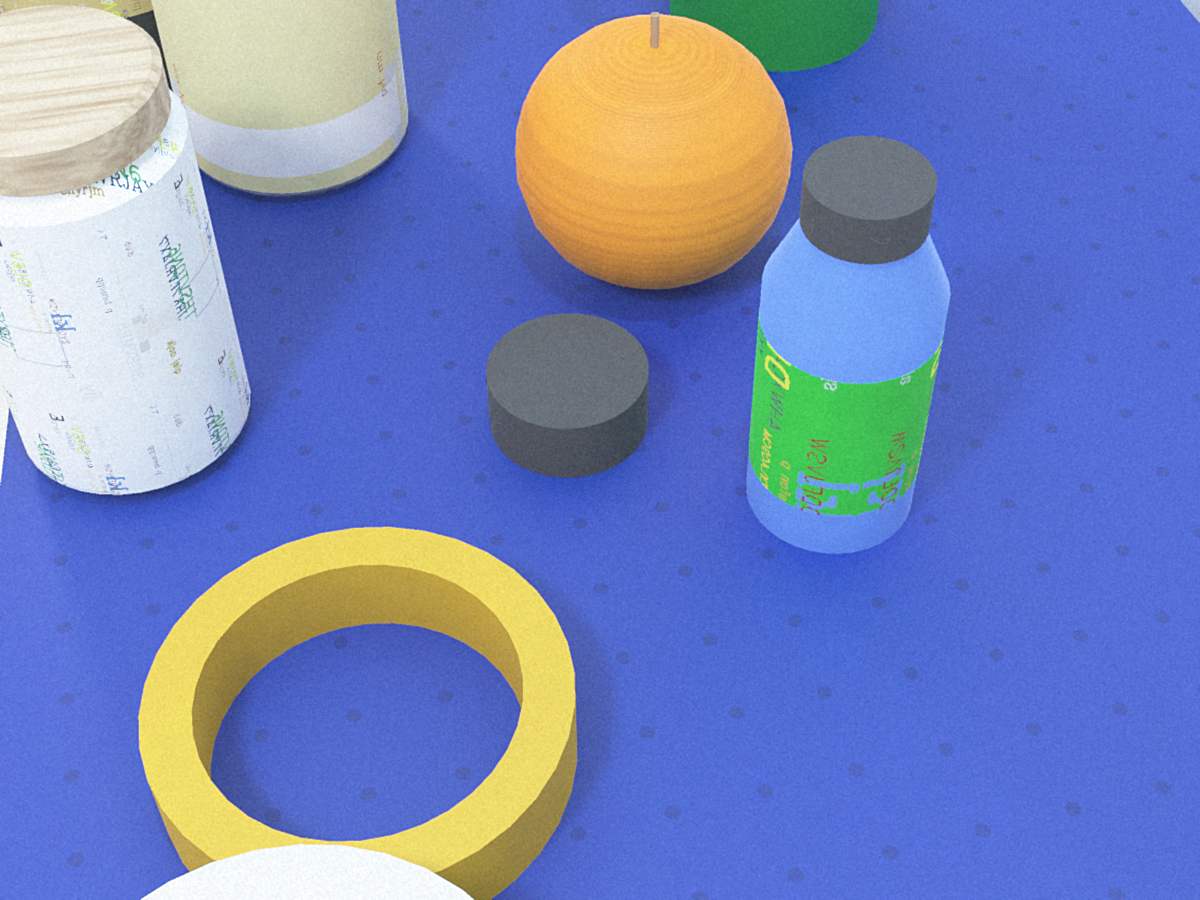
In this image, the surface at [626, 154] is behind the bottle at [847, 349] by roughly 0.07 metres.
Looking through the camera, the cap at [568, 394] is about 0.46 metres away.
Between the surface at [764, 281] and the surface at [239, 882], the one closer to the camera is the surface at [239, 882].
